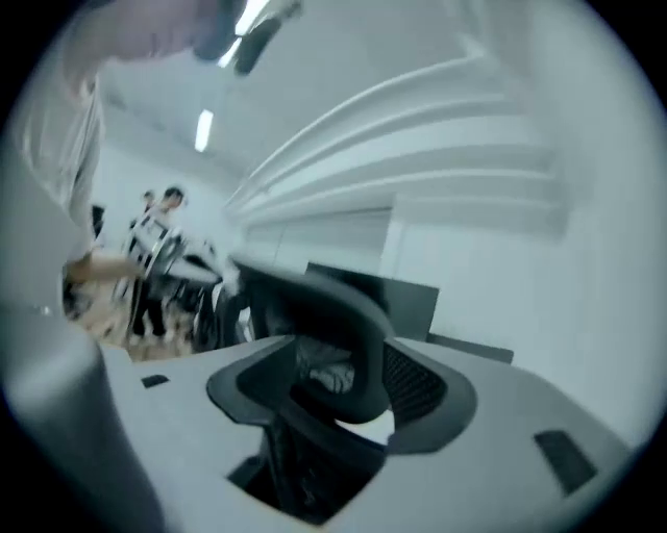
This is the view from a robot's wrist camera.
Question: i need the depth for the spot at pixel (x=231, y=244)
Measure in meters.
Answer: 3.47 m

